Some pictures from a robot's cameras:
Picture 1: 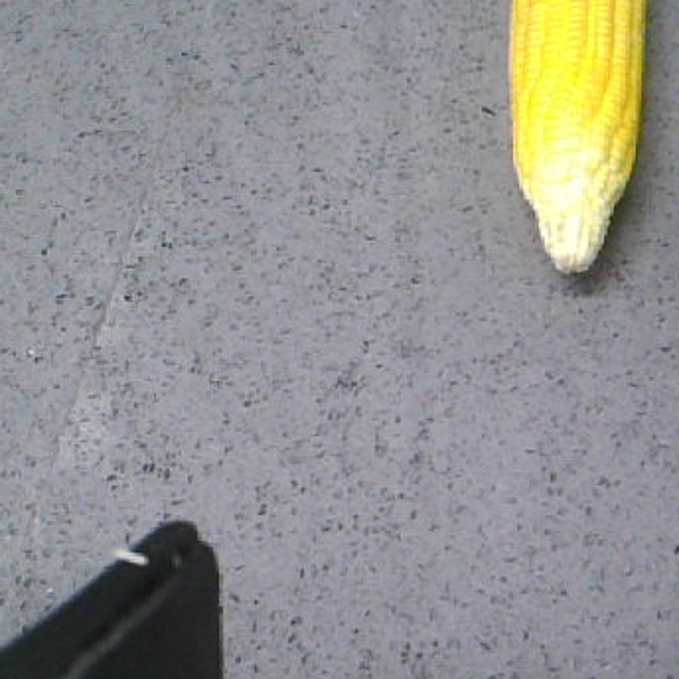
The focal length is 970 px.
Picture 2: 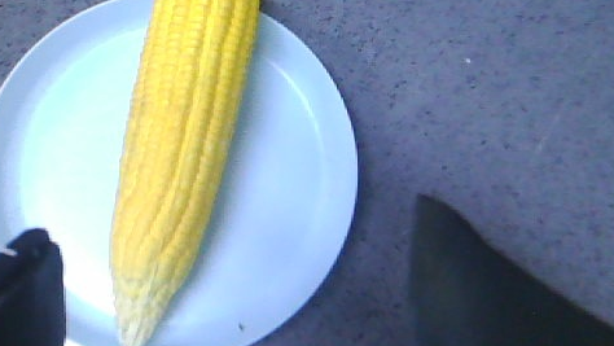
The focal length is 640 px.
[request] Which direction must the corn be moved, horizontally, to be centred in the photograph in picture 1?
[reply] left
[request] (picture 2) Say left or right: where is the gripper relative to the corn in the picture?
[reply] right
